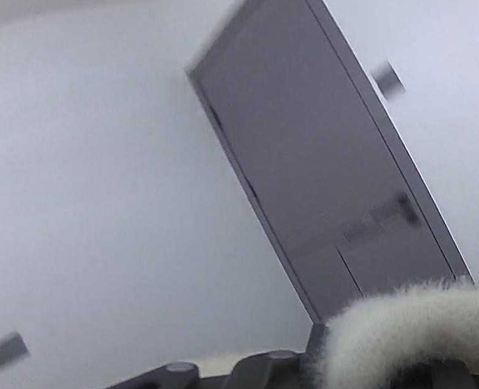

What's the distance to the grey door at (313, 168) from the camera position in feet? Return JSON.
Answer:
{"value_ft": 6.2}
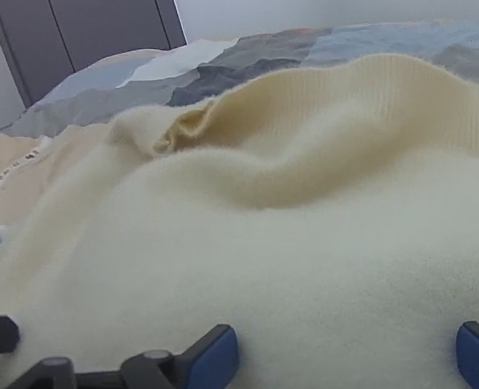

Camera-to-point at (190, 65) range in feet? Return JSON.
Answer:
{"value_ft": 2.4}
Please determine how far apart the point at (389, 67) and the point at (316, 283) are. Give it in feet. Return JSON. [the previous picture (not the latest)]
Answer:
{"value_ft": 3.4}
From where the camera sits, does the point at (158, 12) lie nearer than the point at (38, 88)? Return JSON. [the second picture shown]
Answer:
{"value": true}
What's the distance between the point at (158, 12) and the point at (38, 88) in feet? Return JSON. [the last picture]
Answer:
{"value_ft": 2.4}
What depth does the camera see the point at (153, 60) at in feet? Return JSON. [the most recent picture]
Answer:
{"value_ft": 2.8}
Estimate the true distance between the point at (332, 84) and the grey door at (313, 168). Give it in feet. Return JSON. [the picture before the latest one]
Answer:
{"value_ft": 1.2}
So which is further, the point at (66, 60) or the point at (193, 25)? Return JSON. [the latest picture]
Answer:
{"value": "point at (66, 60)"}
